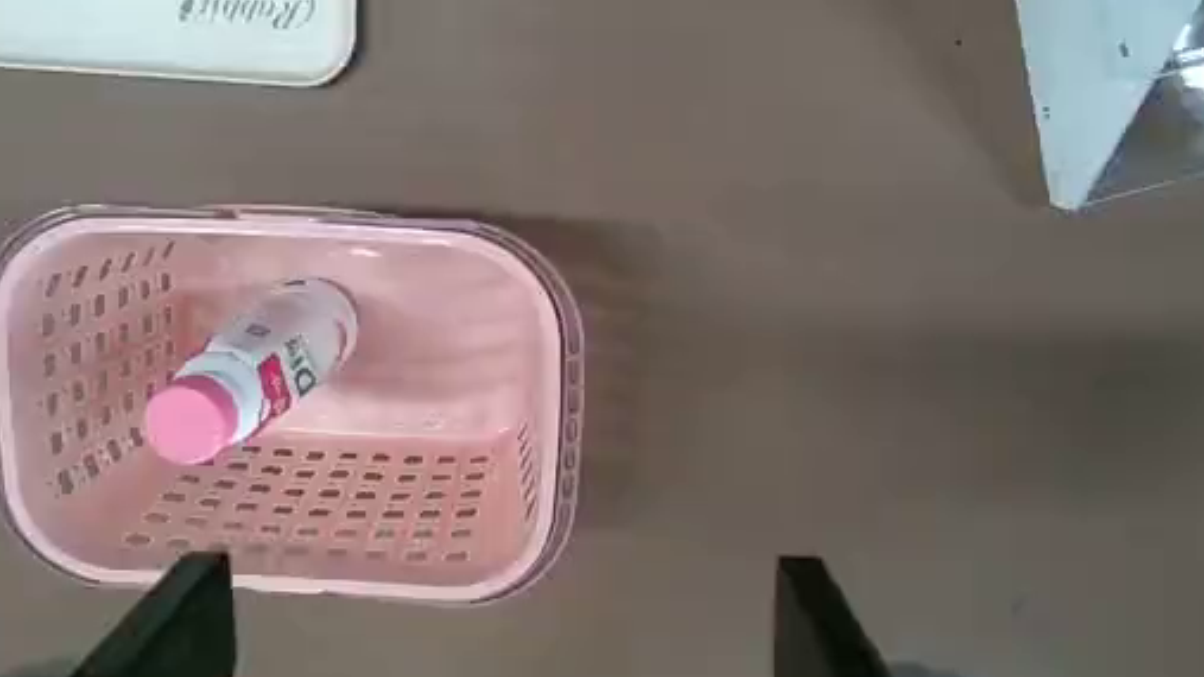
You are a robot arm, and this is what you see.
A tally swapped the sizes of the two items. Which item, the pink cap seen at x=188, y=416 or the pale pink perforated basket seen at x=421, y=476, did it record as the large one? The pink cap
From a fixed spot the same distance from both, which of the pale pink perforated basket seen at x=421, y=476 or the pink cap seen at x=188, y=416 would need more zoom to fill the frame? The pink cap
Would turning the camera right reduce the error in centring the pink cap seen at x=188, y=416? No
